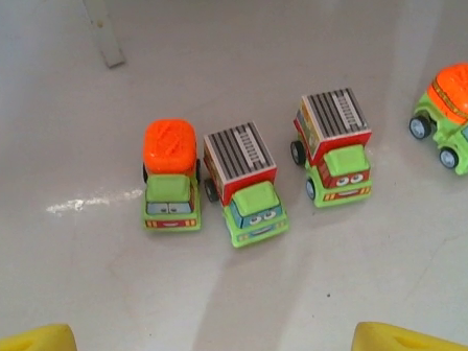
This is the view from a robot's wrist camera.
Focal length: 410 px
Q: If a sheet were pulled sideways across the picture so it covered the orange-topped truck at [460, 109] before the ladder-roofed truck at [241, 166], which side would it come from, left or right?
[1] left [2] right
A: [2] right
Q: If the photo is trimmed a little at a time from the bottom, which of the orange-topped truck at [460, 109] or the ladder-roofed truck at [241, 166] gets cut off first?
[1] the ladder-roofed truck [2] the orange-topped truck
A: [1] the ladder-roofed truck
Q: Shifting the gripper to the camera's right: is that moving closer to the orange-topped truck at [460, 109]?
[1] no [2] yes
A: [2] yes
